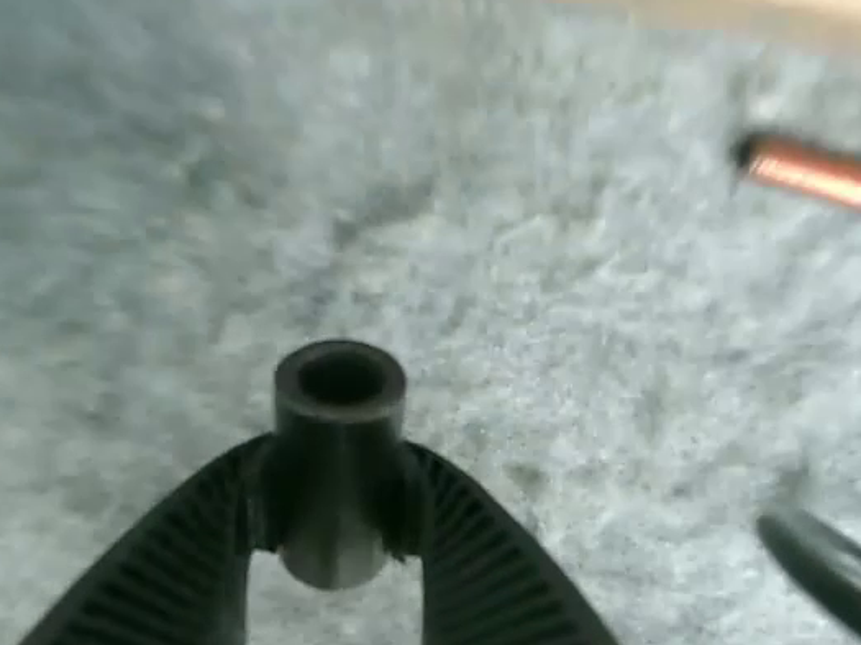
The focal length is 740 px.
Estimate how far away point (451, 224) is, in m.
0.176
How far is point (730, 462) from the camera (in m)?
0.191
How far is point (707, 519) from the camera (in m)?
0.197
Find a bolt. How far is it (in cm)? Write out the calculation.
Position in the image: (814, 174)
Edge pixels: (802, 193), (814, 145)
Apparent size = √((814 − 802)² + (193 − 145)²) = 49 px
Real size ≈ 1.1 cm
Distance from the camera = focal length × real size / apparent size = 740 × 1.1 / 49 = 16.6 cm
